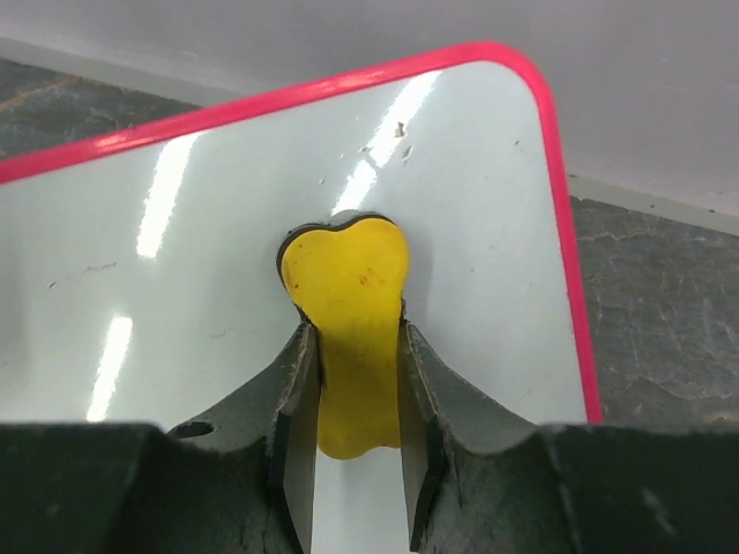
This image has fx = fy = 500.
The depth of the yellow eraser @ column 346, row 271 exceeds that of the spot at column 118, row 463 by 10.5cm.
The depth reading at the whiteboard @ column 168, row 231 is 14.5cm.
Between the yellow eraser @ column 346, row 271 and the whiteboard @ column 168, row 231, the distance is 5.4cm.
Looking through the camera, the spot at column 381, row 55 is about 34.1cm away.
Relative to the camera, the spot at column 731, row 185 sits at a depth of 35.7cm.
